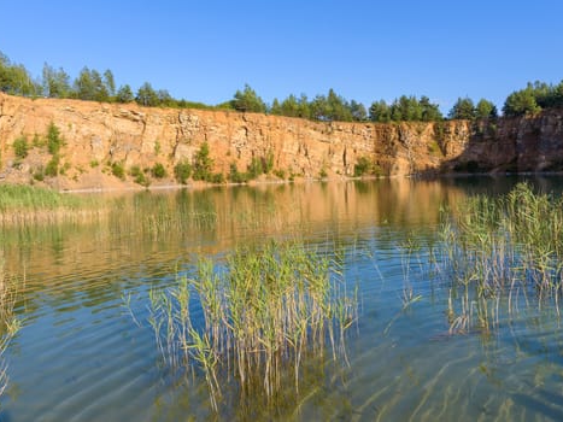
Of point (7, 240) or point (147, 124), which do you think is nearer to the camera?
point (7, 240)

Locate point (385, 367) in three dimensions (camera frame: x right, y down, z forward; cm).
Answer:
(143, 215, 656)

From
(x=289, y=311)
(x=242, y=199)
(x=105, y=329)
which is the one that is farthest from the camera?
(x=242, y=199)

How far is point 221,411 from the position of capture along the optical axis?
558 centimetres

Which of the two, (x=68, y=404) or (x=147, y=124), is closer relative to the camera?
(x=68, y=404)

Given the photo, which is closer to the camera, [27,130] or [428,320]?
[428,320]

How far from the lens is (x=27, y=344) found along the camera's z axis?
823 cm

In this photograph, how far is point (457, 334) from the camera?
7.59m

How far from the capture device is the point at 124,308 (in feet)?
33.1

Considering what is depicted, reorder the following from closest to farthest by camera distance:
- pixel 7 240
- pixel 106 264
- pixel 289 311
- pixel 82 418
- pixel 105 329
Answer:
1. pixel 82 418
2. pixel 289 311
3. pixel 105 329
4. pixel 106 264
5. pixel 7 240

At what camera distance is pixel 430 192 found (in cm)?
4208

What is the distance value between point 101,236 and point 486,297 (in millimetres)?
16434

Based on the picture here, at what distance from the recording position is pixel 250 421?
211 inches

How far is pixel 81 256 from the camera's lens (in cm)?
1657

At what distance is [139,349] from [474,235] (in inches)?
298

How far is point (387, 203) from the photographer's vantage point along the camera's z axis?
108ft

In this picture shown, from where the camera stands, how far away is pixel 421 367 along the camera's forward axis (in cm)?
649

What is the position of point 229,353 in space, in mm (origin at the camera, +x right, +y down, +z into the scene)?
(-771, 2124, 7081)

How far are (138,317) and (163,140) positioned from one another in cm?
7218

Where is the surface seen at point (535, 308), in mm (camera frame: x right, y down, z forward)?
(4602, 1756, 8600)

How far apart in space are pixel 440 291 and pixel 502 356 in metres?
3.58

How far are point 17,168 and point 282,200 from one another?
42.3m

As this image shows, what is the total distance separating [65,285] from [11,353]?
4852mm
